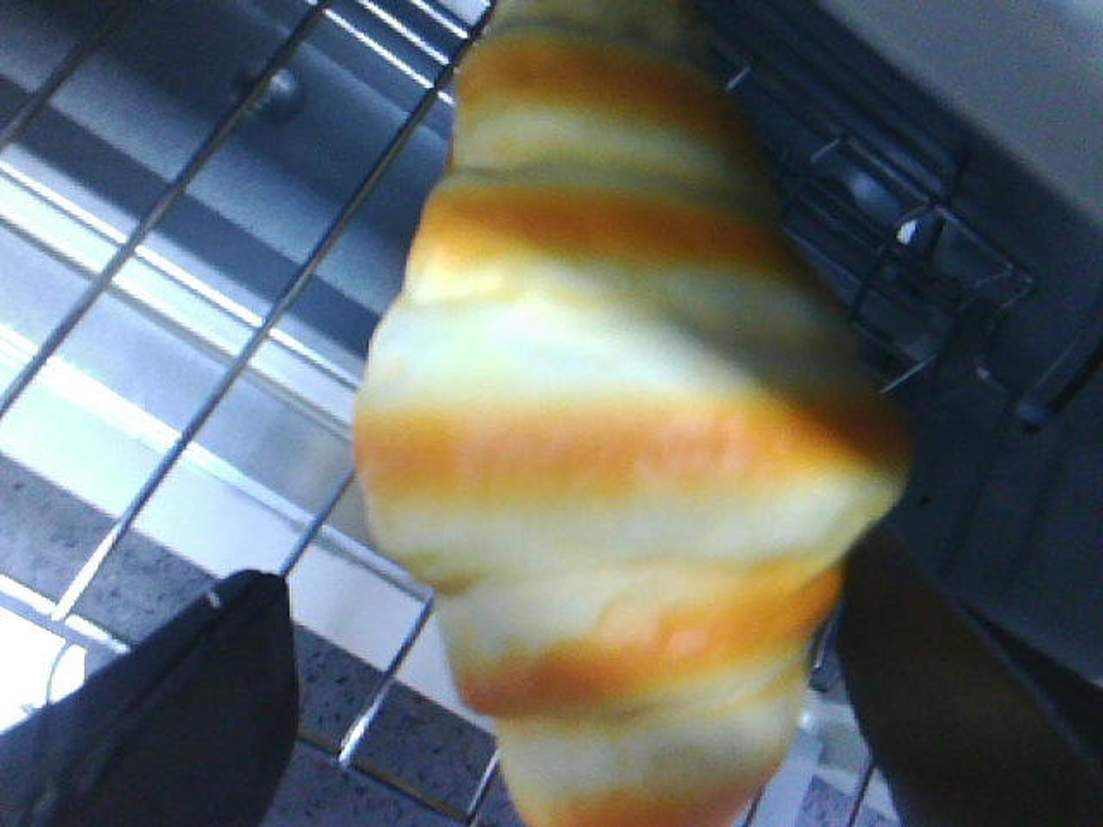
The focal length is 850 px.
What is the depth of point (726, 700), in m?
0.108
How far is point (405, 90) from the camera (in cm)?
19.7
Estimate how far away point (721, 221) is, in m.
0.110
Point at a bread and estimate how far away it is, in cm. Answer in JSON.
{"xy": [629, 448], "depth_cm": 9.9}
